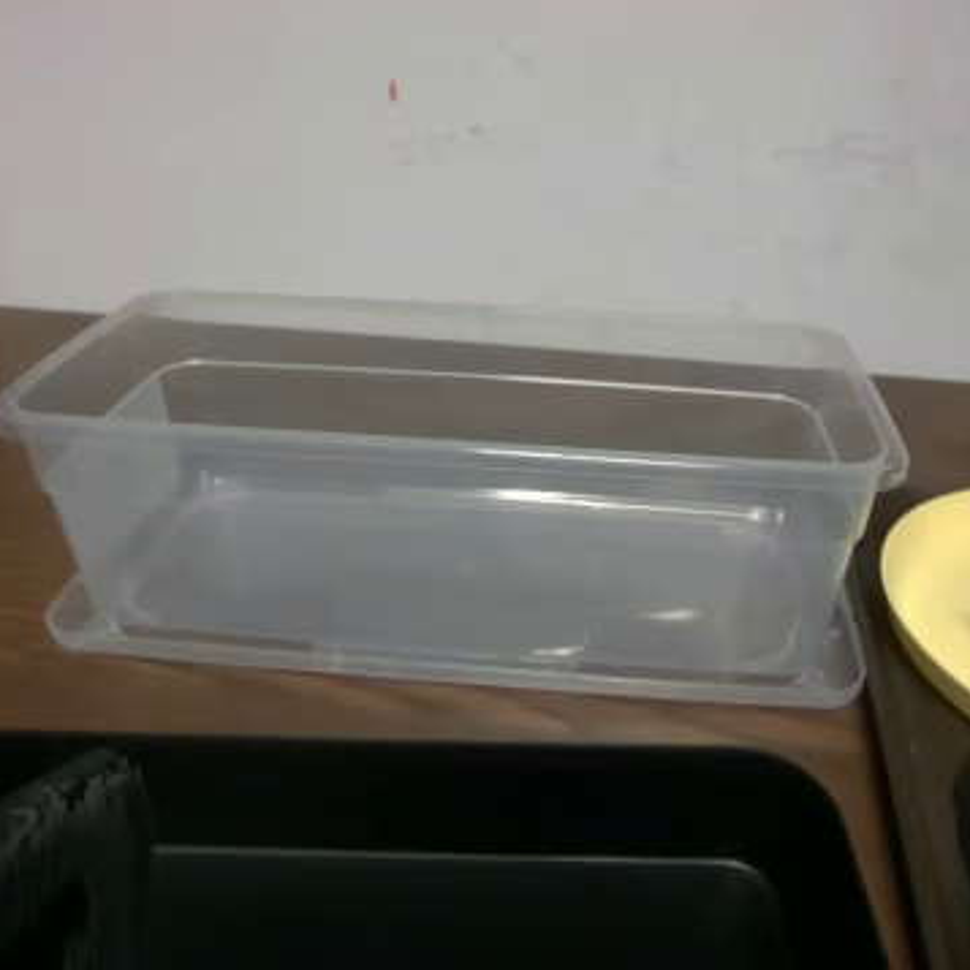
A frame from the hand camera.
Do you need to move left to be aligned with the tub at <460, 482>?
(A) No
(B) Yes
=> (B)
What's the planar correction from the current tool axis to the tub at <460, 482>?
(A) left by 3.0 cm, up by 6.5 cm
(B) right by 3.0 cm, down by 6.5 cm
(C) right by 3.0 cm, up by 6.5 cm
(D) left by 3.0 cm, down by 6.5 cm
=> (D)
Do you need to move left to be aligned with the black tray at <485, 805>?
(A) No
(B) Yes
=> (B)
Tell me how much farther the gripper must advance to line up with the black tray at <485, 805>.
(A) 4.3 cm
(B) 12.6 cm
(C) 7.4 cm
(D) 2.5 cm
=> (B)
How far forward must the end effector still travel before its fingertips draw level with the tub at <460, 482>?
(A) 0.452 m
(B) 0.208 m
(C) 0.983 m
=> (B)
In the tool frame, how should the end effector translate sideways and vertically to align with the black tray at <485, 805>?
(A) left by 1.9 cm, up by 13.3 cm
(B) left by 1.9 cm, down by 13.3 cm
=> (B)
